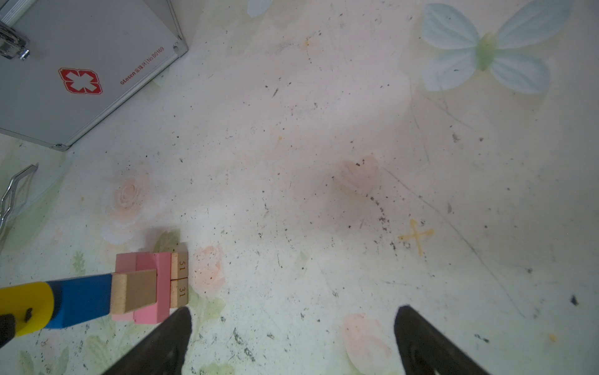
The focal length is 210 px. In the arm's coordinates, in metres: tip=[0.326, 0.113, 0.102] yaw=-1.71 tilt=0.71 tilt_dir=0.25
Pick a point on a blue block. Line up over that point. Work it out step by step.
Blue block: pixel (82, 294)
Where the gripper would land: (325, 280)
Gap right in the image ≈ -0.168 m
Gap up in the image ≈ -0.003 m
Image right, in the arm's axes = (cos(yaw), sin(yaw)) = (cos(-1.71), sin(-1.71)) = (-0.139, -0.990)
Image up, in the arm's axes = (-sin(yaw), cos(yaw)) = (0.990, -0.139)
Move = gap right × image right + gap up × image up = -0.168 × (-0.139, -0.990) + (-0.003) × (0.990, -0.139) = (0.020, 0.167) m
New position = tip + move = (0.326, 0.113) + (0.020, 0.167) = (0.346, 0.280) m
Distance to move = √(0.020² + 0.167²) = 0.168 m
Lined up already (within 0.02 m)? 0.168 ≥ 0.02, so no
